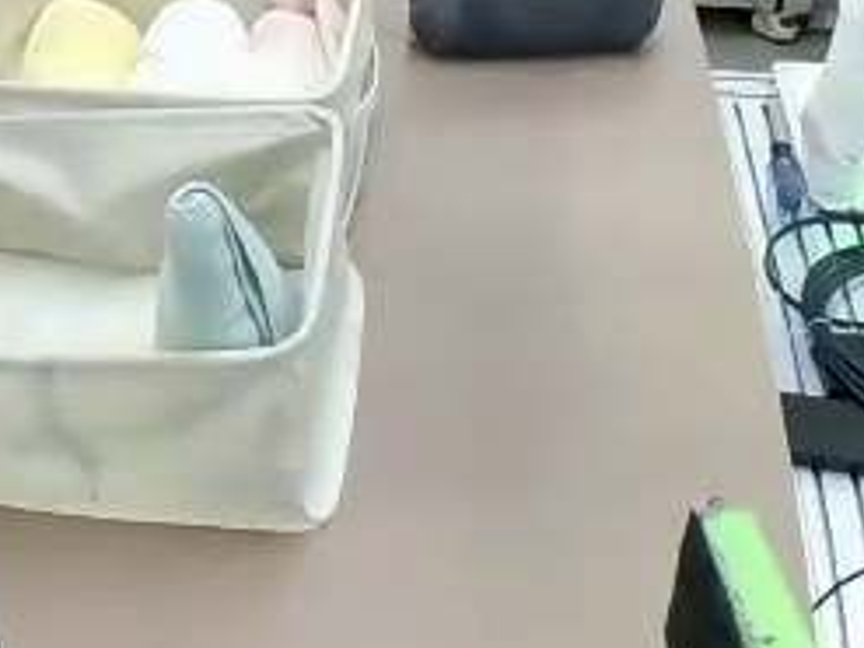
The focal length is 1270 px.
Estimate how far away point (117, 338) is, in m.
0.792
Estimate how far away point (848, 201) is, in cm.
109.1
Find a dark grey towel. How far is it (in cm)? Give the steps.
Position in the image: (480, 1)
Edge pixels: (411, 5), (662, 5)
Span in pixels = 662 - 411 = 251 px
Physical span ~ 21.1 cm
Depth = focal length * physical span / span in pixels = 1270 * 21.1 / 251 = 106.8 cm
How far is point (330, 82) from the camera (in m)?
0.789
